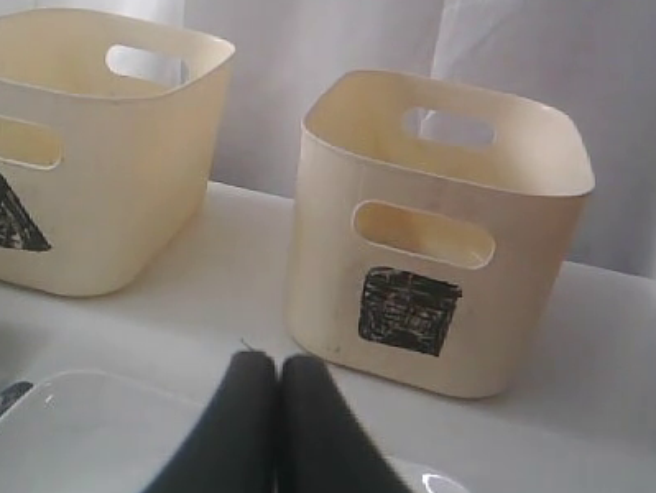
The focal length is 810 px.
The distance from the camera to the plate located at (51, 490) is 38.0 cm.
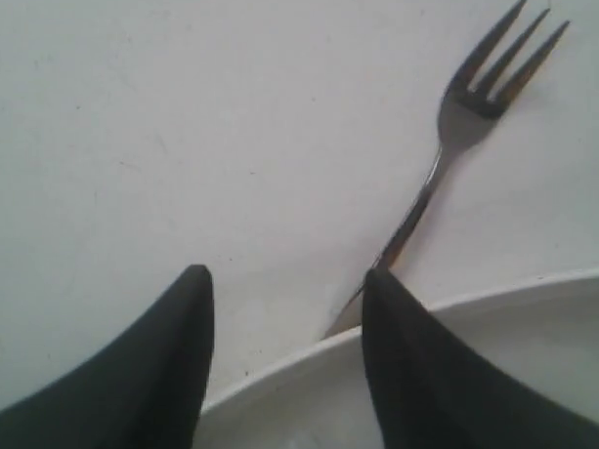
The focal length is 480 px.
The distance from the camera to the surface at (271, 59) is 16.0 cm.
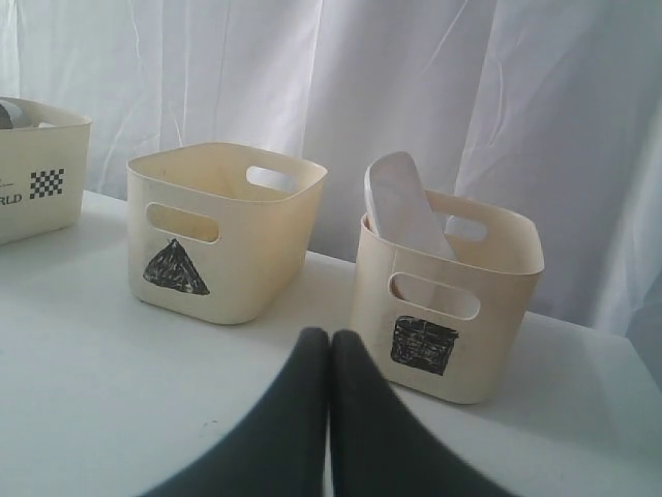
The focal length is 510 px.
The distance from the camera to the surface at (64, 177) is 66.4 cm.
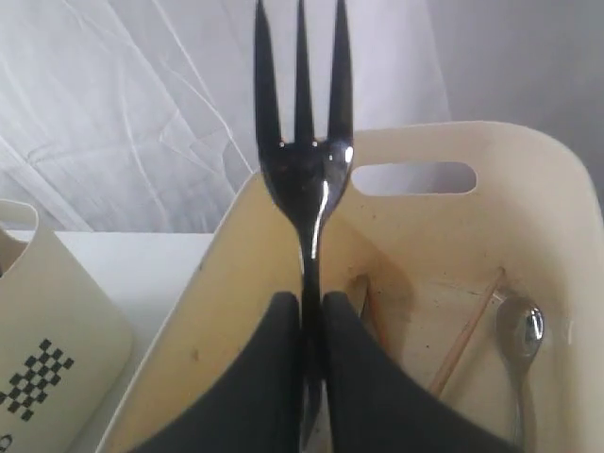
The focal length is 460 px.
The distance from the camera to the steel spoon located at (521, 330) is 30.7 cm.
